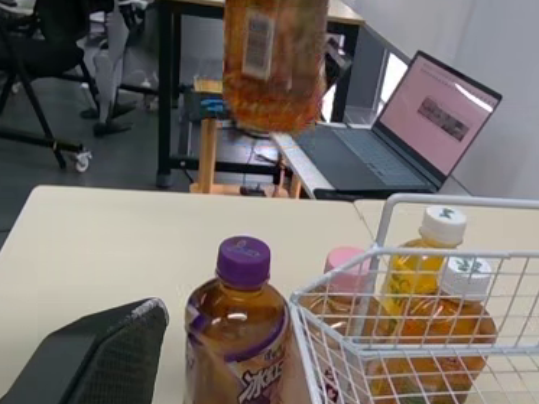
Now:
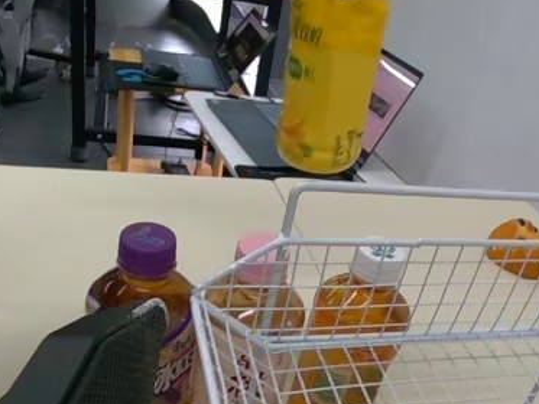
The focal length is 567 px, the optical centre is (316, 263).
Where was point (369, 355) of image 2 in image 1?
[457, 365]
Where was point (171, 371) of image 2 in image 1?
[262, 378]
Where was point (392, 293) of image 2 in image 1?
[480, 305]
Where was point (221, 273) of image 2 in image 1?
[317, 281]
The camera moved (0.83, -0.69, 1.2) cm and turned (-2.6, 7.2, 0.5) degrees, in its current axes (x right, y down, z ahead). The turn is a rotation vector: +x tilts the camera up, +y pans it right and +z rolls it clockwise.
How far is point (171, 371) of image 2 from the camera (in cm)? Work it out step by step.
In image 1: (262, 378)
Lens distortion: small
Without the rotation = (262, 378) rotated by (2.6, -7.2, -0.5) degrees = (191, 354)
Disparity in x = 191 − 171 = 20 px
Pixels from centre = 191 − 316 = -125 px
Depth = (focal length × move right − pixels from centre × move ahead) / disparity = (567 × 0.83 − (-125) × 1.2) / 20 = (470.61 − (-150)) / 20 = 620.61 / 20 = 31.0 cm
